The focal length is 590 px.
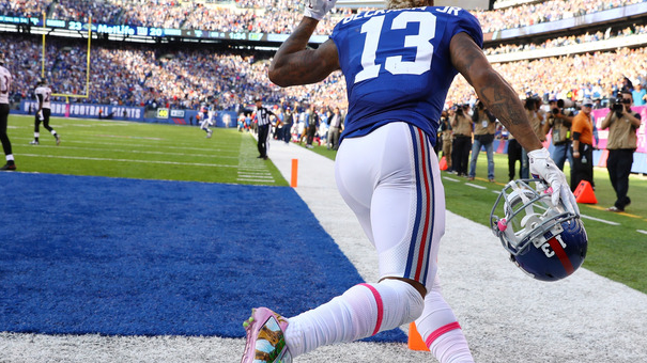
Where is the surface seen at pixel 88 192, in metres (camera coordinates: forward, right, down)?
(7.87, -3.22, 0.15)

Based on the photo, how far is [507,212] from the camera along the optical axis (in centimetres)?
227

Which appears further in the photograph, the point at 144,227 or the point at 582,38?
the point at 582,38

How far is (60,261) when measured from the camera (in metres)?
4.23

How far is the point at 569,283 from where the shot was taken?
465cm

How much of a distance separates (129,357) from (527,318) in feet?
7.76

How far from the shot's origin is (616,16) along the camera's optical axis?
1573 inches

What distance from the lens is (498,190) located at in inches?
479

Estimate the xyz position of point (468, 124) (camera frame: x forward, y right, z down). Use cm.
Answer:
(1493, 364, -143)

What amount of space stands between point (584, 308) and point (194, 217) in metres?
4.13

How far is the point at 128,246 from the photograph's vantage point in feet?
16.1

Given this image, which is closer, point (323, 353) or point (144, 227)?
point (323, 353)

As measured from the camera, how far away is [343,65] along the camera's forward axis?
2.44 meters

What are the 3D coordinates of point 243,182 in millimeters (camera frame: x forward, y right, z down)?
(10645, -1467, 10)

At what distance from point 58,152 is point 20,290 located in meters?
11.7

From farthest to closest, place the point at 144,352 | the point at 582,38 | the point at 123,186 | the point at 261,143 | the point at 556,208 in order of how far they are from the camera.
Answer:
1. the point at 582,38
2. the point at 261,143
3. the point at 123,186
4. the point at 144,352
5. the point at 556,208

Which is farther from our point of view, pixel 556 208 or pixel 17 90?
pixel 17 90

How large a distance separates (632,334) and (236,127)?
4658 centimetres

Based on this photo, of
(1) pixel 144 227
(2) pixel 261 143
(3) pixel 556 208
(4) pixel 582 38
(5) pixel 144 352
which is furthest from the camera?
(4) pixel 582 38

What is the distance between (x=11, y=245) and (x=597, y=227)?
698 cm

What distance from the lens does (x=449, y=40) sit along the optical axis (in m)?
2.22

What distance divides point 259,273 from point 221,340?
1344 millimetres

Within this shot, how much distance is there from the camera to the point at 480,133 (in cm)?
1410
